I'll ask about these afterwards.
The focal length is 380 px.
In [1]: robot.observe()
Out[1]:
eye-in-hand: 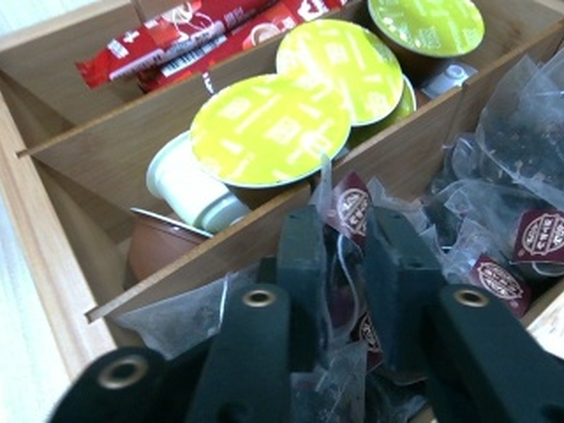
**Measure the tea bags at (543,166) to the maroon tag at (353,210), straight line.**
Approximately 7.4 cm

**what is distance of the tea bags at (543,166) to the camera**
Approximately 12.2 cm

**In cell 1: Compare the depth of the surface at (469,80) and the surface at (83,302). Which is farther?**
The surface at (469,80)

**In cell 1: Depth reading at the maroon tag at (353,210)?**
Approximately 10.0 cm

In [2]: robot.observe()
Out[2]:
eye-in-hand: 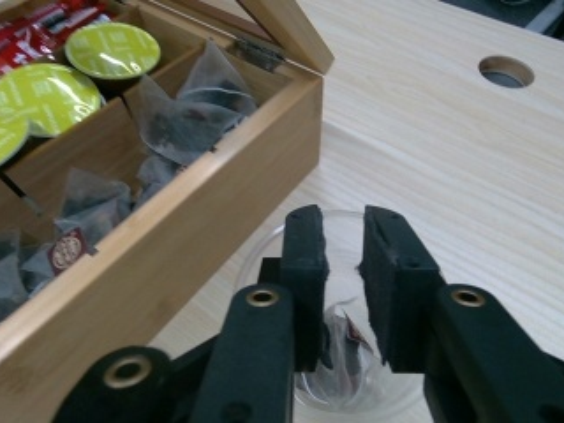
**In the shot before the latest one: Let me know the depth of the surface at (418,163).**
Approximately 15.6 cm

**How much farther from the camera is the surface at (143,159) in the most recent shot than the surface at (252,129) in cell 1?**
12.7 cm

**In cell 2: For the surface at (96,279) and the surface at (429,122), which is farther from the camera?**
The surface at (429,122)

